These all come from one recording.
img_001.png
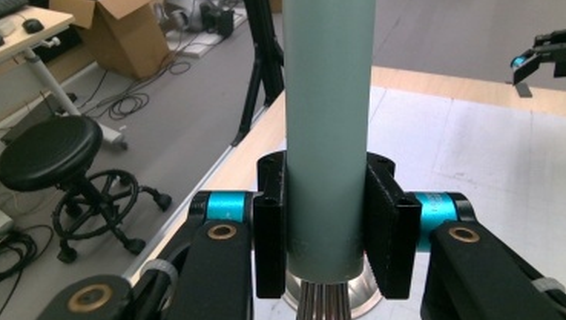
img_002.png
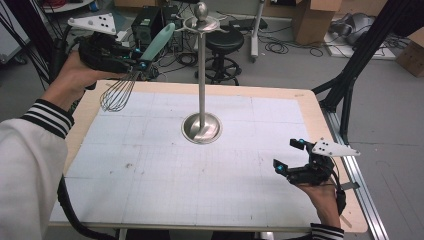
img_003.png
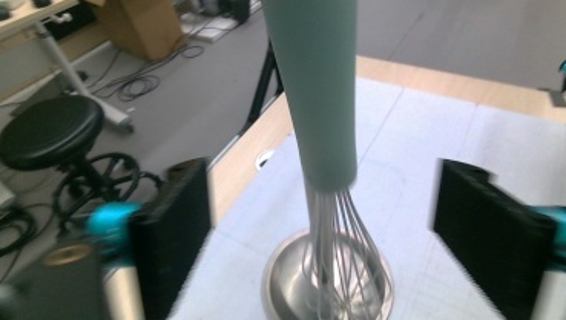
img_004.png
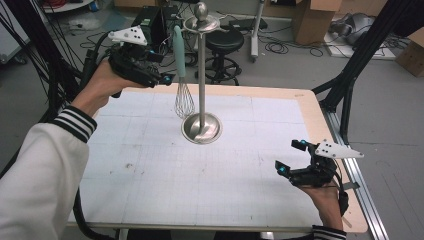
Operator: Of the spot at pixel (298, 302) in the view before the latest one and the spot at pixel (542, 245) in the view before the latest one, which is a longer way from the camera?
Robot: The spot at pixel (298, 302) in the view before the latest one is deeper.
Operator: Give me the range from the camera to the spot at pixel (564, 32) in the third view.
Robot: About 177.3 centimeters.
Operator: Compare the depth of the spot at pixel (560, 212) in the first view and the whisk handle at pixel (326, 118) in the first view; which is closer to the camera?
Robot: The whisk handle at pixel (326, 118) in the first view, it seems.
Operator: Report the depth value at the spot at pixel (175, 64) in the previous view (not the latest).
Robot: Depth: 203.1 centimeters.
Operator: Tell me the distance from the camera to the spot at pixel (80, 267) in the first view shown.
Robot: It's 124.8 centimeters away.
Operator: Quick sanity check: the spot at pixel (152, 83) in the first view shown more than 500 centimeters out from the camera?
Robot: No
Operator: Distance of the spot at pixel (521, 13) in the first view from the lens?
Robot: That's 204.5 centimeters.
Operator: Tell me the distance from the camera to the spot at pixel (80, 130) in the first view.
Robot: About 107.6 centimeters.
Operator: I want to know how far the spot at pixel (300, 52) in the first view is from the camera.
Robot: Approximately 8.2 centimeters.
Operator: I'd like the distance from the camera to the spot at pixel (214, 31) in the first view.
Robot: Estimated at 234.0 centimeters.
